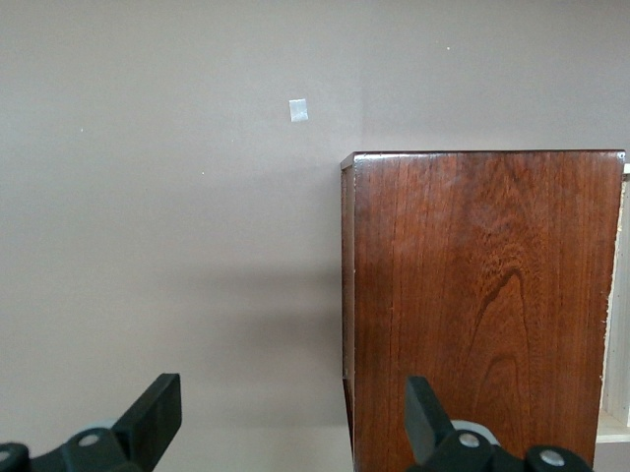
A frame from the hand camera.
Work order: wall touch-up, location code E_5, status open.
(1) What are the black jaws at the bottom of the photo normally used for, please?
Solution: Gripping objects
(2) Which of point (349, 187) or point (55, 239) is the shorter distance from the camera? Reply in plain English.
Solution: That would be point (349, 187).
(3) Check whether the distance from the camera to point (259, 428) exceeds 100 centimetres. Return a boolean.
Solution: False
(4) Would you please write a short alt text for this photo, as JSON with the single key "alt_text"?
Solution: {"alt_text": "A glossy reddish-brown wooden box-like object against a plain grey wall, with black gripper parts at the bottom edge"}
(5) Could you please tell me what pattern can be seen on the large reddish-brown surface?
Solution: Wood grain
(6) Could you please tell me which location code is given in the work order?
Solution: The location code in the work order is E_5.
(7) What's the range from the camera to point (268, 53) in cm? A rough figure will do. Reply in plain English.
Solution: Roughly 53 centimetres from the viewpoint.
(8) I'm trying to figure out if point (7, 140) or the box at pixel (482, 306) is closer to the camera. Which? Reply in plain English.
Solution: Pretty sure it's the box at pixel (482, 306).
